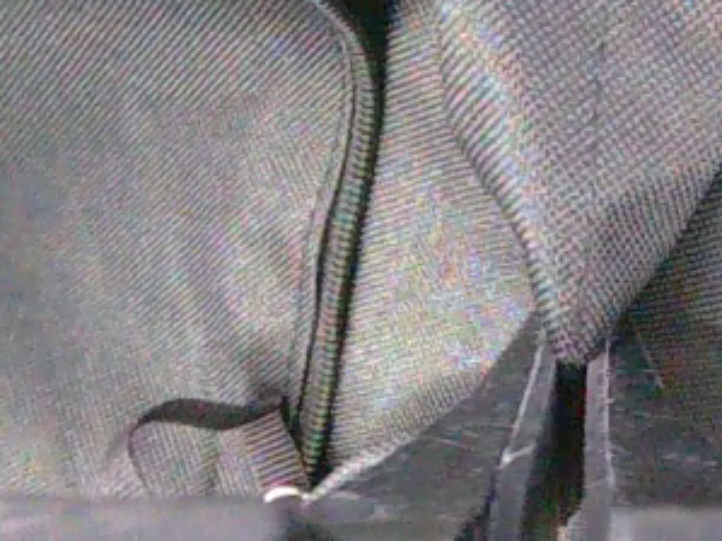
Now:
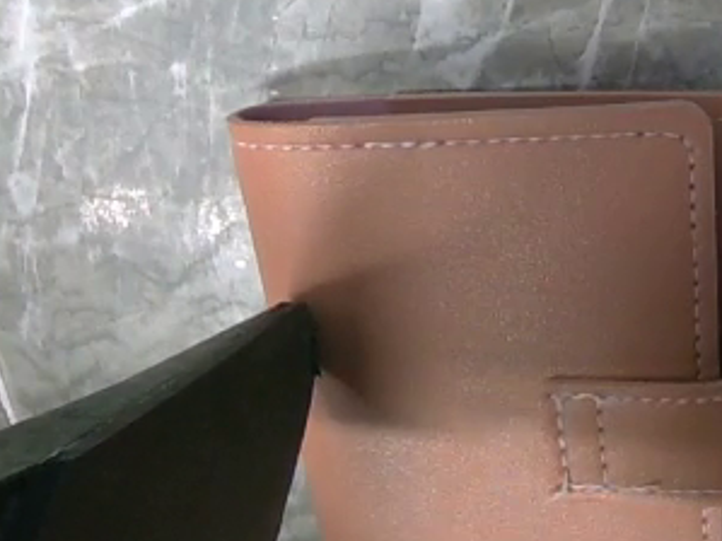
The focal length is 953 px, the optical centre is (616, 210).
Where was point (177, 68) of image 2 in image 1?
out of view
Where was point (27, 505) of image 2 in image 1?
on the gripper
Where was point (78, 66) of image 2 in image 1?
out of view
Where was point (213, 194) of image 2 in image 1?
out of view
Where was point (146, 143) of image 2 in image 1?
out of view
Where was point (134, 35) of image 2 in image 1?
out of view
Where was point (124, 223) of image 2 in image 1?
out of view
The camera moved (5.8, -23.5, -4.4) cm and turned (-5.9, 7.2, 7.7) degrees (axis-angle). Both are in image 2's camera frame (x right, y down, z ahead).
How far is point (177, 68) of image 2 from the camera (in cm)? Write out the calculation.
Same point in image 1: out of view, so can't triangulate
Depth by eye ≈ 15.0 cm
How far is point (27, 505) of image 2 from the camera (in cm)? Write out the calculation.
Same point in image 1: it moves with the camera, so can't triangulate
Depth by eye ≈ 7.8 cm
